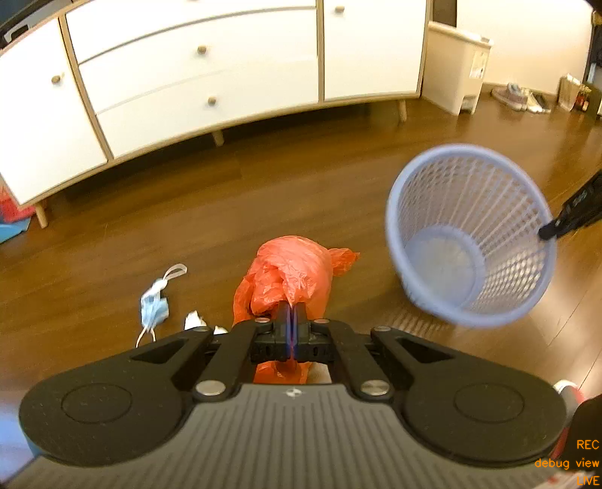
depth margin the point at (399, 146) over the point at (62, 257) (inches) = 9
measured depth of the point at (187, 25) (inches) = 18
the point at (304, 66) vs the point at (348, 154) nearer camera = point at (304, 66)
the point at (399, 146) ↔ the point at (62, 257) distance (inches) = 41
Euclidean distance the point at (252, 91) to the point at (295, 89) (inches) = 5
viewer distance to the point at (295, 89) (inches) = 27
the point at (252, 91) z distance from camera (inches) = 26
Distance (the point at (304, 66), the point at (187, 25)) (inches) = 13
